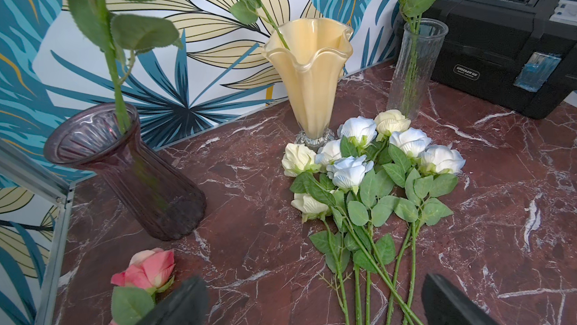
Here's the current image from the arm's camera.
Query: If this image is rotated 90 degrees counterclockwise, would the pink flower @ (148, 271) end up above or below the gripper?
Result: below
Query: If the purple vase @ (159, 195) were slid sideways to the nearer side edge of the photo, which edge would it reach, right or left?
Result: left
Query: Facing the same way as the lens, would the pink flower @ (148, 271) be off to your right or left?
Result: left
